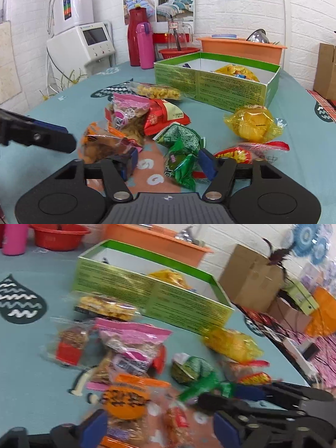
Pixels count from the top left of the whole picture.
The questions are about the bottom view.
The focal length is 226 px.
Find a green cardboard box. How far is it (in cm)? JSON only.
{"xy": [155, 297], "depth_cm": 35.3}
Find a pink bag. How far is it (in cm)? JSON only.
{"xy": [131, 342], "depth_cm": 22.0}
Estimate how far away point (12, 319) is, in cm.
25.2
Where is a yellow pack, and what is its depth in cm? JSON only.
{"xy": [231, 343], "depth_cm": 31.4}
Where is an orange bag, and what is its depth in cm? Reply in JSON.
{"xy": [125, 402], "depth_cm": 17.5}
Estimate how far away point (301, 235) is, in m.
0.93
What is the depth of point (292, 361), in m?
0.69
